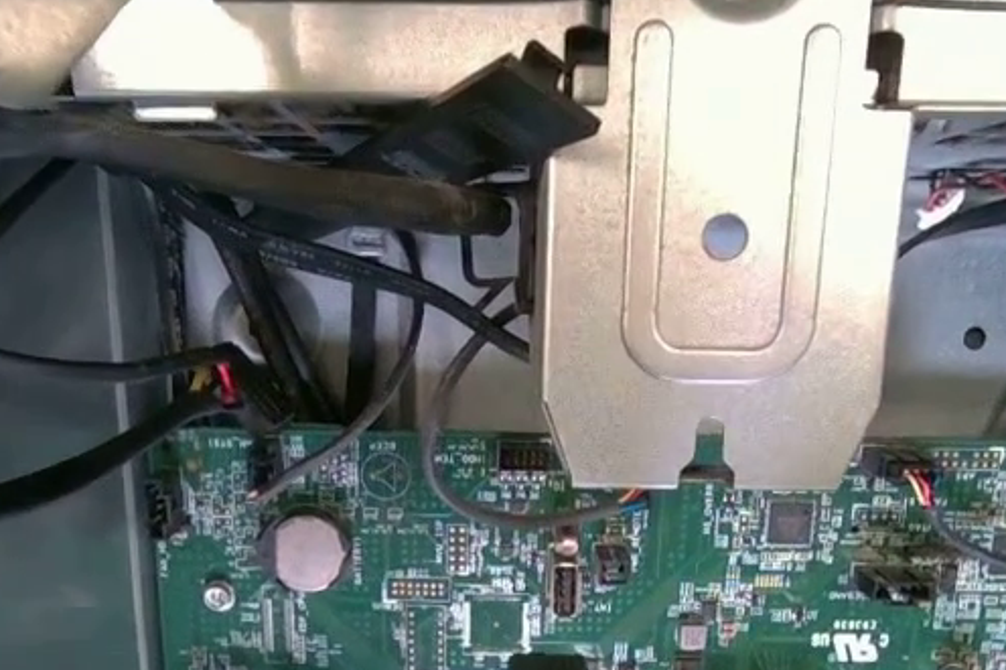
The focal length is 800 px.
As seen in the frame, should the silvery metal bracket be carried up or down to reach the coin battery?
down
Determine if the coin battery sits right or left of the silvery metal bracket in the picture.
left
which direction in depth does the silvery metal bracket travel to get to the coin battery: farther from the camera or closer to it?
farther
Compared with the green motherboard @ 787,565, is the coin battery further right or left in the photo?
left
Does the coin battery measure more than 0.046 metres in width? (yes/no)
no
Would getting the silvery metal bracket to the green motherboard @ 787,565 involve moving it closer to the camera or farther from the camera?
farther
If someone slid the green motherboard @ 787,565 over to the silvery metal bracket, would it travel up or down in the frame?
up
